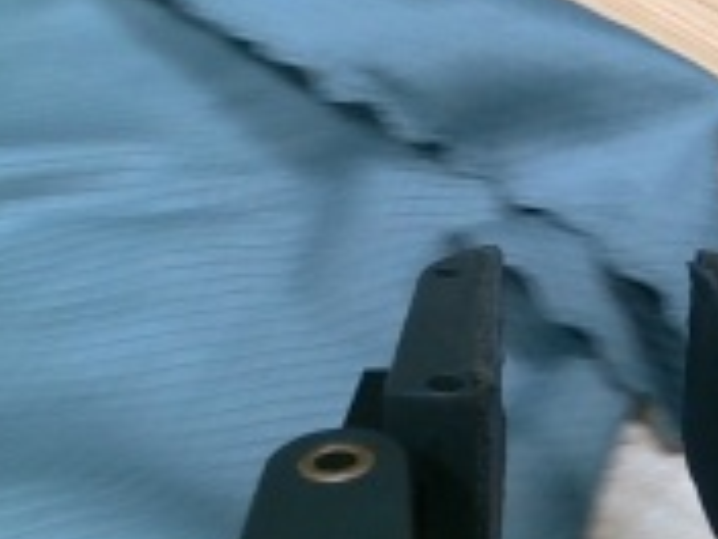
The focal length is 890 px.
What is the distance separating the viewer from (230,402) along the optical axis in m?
0.14

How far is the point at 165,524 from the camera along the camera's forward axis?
0.392ft

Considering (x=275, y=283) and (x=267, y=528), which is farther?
(x=275, y=283)

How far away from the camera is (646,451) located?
0.13m

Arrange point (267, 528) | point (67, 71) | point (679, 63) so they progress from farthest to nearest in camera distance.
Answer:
point (67, 71)
point (679, 63)
point (267, 528)

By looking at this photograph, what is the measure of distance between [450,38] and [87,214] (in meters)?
0.07

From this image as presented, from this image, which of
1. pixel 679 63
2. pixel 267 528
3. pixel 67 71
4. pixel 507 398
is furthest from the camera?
pixel 67 71

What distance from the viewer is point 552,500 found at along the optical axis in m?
0.13

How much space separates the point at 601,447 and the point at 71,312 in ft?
0.29

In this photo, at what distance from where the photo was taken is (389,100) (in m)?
0.17

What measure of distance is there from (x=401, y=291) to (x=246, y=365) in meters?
0.03

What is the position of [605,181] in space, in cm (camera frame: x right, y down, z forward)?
(4.4, -1.6, 15.5)

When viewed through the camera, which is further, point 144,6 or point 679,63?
point 144,6

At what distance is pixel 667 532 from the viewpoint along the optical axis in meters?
0.12

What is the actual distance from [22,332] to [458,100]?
8.4cm

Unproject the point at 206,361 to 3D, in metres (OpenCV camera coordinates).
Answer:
(-0.022, 0.014, 0.141)

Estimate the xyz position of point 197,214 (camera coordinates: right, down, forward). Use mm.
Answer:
(-27, -10, 165)

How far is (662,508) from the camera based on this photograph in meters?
0.13

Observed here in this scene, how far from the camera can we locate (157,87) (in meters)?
0.18

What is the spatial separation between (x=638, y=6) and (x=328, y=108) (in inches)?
2.69

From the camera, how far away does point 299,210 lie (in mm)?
162

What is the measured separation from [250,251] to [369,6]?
58 mm
